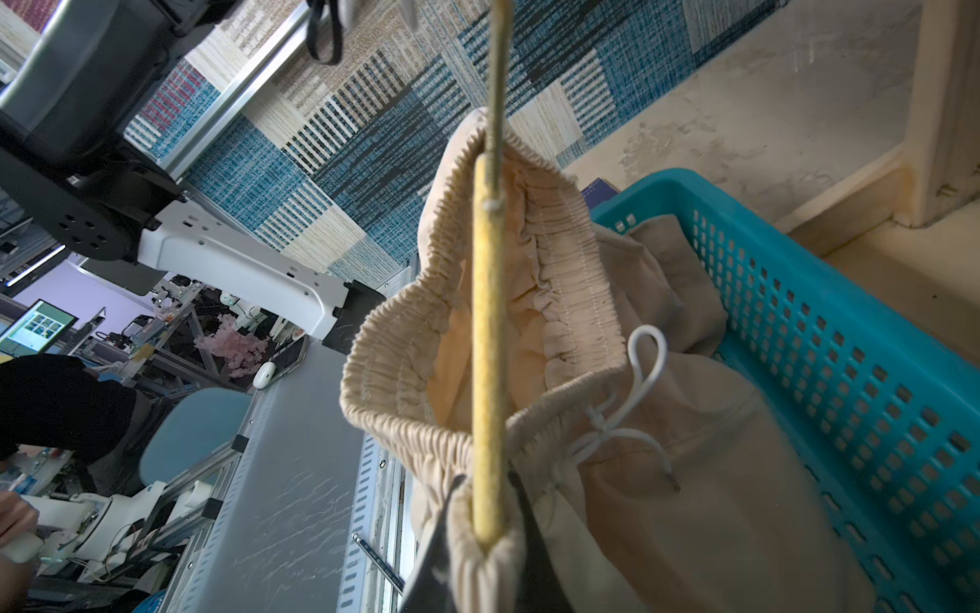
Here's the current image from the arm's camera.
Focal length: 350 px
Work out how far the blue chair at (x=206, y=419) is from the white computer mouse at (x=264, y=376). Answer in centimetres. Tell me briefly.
My estimate is 70.2 centimetres.
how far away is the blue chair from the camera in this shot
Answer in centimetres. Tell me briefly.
Depth: 126.5 centimetres.
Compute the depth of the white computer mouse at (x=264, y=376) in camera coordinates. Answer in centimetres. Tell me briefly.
It's about 82.4 centimetres away.
